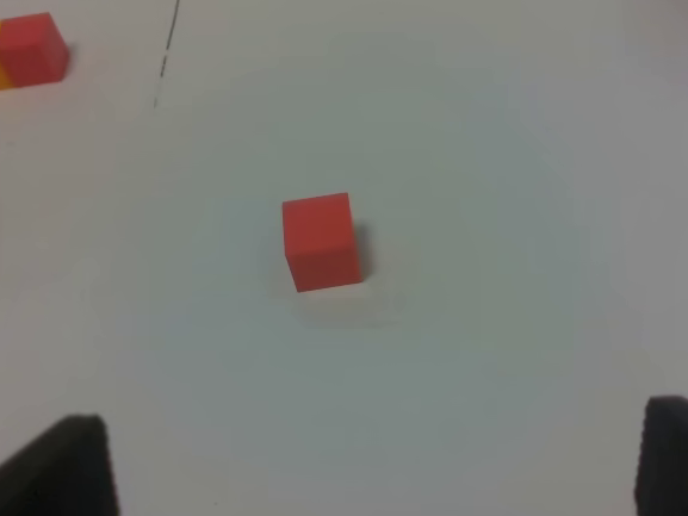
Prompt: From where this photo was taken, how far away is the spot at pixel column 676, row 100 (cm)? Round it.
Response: 48 centimetres.

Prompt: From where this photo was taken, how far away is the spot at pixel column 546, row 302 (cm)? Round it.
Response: 40 centimetres.

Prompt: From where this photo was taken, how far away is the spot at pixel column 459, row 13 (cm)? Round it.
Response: 57 centimetres.

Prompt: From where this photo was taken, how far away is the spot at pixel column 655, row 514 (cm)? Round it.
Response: 11 centimetres.

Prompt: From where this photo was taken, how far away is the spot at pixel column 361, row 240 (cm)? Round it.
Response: 44 centimetres.

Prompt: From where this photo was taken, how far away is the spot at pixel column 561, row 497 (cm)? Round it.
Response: 33 centimetres.

